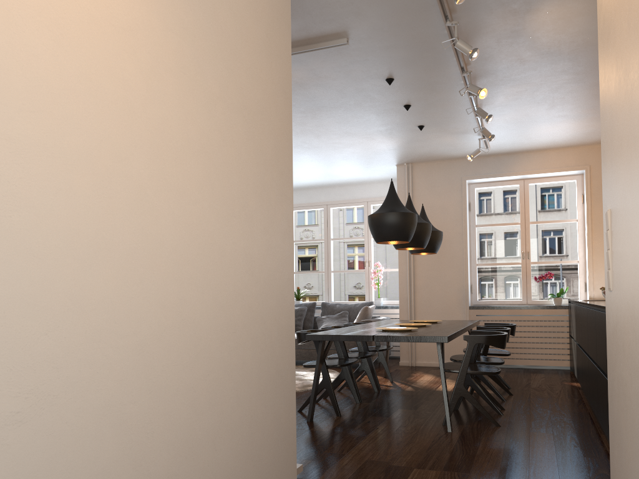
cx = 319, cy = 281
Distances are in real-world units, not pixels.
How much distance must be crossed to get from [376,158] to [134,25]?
19.3 ft

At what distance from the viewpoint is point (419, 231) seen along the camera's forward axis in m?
5.07

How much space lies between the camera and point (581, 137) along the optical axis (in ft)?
21.2

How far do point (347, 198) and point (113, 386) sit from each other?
25.2 feet

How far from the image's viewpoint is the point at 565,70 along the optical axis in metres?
4.51

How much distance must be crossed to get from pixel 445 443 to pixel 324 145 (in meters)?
4.14

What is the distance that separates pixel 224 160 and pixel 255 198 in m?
0.27

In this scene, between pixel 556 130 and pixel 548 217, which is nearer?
pixel 556 130

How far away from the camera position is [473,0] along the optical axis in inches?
134

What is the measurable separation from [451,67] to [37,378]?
406 centimetres

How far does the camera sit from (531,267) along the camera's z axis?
54.4 meters

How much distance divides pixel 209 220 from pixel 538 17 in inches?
114

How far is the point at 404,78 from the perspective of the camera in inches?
182

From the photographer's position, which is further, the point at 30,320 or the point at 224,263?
the point at 224,263

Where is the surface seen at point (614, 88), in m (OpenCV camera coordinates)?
(0.97, -0.63, 1.81)

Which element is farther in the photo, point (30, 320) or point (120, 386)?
point (120, 386)

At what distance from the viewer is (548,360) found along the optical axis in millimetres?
6965

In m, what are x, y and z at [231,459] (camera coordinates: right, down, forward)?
(-0.33, 0.68, 2.09)

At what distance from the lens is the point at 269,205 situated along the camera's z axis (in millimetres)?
2442

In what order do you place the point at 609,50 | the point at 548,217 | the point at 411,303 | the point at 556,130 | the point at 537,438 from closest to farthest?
the point at 609,50
the point at 537,438
the point at 556,130
the point at 411,303
the point at 548,217

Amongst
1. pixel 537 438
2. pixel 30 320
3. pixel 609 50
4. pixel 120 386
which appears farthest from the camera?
pixel 537 438

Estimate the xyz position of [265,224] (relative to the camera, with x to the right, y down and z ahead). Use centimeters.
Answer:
(-23, -25, 240)

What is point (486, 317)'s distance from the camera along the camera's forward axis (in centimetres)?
721
